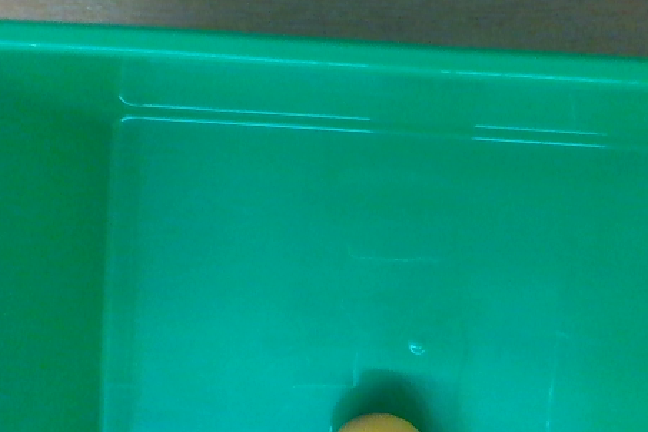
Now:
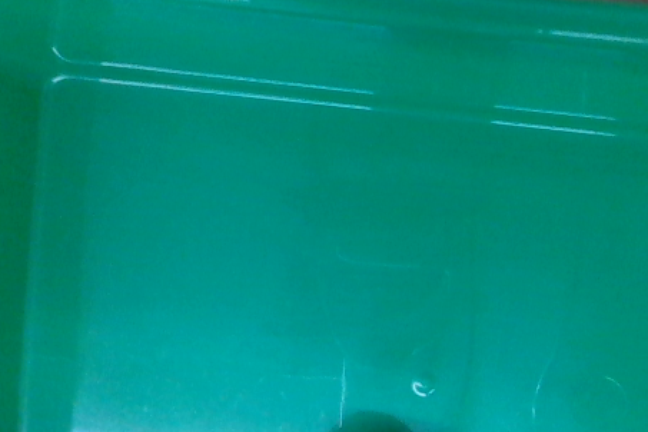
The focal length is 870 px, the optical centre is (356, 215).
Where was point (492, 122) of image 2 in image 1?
[461, 137]
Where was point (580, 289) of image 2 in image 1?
[536, 265]
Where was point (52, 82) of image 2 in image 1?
[120, 121]
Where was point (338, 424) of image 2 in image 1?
[352, 382]
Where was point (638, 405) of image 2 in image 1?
[587, 354]
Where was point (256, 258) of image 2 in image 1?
[282, 252]
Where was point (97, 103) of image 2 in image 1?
[154, 137]
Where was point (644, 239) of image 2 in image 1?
[584, 223]
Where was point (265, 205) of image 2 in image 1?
[287, 210]
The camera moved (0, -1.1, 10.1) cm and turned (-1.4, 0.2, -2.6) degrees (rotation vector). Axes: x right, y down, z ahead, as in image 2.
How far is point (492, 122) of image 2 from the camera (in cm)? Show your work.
Same point in image 1: (461, 137)
Lens distortion: small
Corrected for the turn = (461, 137) rotated by (1.4, -0.2, 2.6) degrees = (462, 120)
Shift in x = 462 - 492 = -30 px
Pixels from centre = 462 - 356 = 106 px
Depth = (focal length · move right - pixels from centre · move ahead) / shift = (870 · 0 - 106 · 10.1) / (-30) = (0 - 1070.6) / (-30) = -1070.6 / (-30) = 35.7 cm
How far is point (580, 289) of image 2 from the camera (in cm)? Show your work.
Same point in image 1: (536, 265)
Lens distortion: small
Corrected for the turn = (536, 265) rotated by (1.4, -0.2, 2.6) degrees = (531, 252)
Shift in x = 531 - 580 = -49 px
Pixels from centre = 531 - 356 = 175 px
Depth = (focal length · move right - pixels from centre · move ahead) / shift = (870 · 0 - 175 · 10.1) / (-49) = (0 - 1767.5) / (-49) = -1767.5 / (-49) = 36.1 cm
